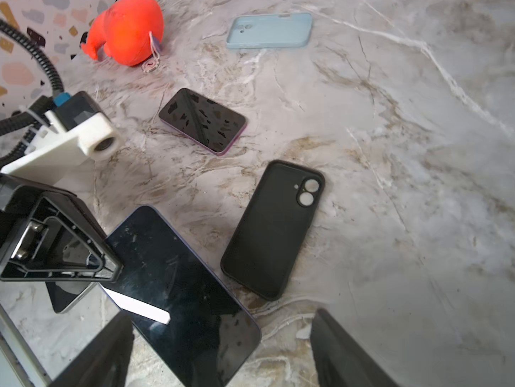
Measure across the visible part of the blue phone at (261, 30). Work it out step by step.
Real span ≈ 15.4 cm
Endpoints: (229, 31), (311, 29)
Span in pixels = √((311 − 229)² + (31 − 29)²) = 82 px
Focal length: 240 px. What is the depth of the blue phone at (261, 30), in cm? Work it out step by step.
Distance from the camera = focal length × real span / span in pixels = 240 × 15.4 / 82 = 45.1 cm
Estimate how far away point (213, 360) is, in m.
0.183
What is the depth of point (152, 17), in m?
0.451
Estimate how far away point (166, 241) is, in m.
0.202
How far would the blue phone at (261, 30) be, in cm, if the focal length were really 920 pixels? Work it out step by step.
Distance from the camera = focal length × real span / span in pixels = 920 × 15.4 / 82 = 172.8 cm
